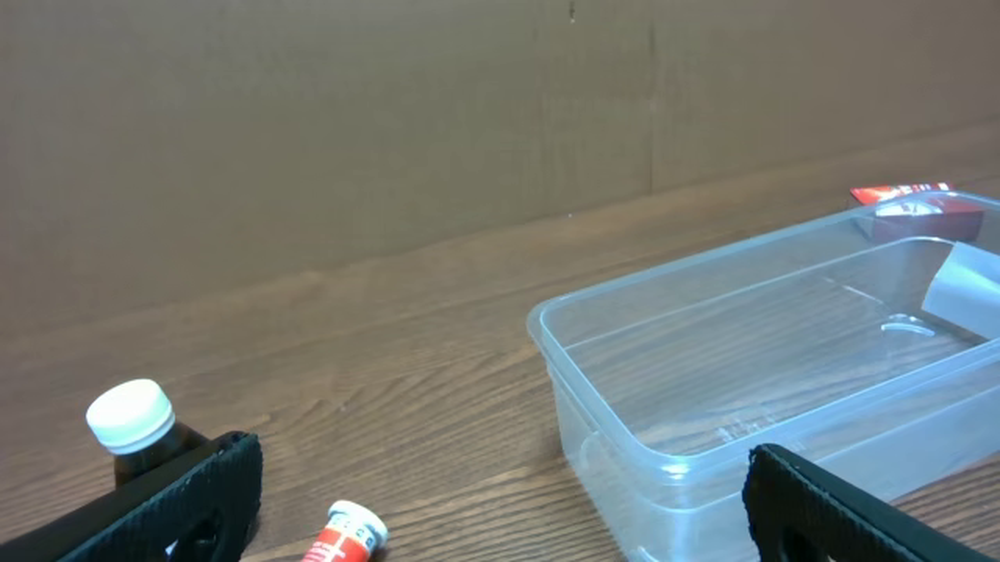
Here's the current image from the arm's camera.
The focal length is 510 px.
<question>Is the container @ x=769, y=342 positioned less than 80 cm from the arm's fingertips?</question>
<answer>Yes</answer>
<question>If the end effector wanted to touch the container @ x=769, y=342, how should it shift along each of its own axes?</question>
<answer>Right 18.8 cm / down 12.3 cm / forward 23.2 cm</answer>
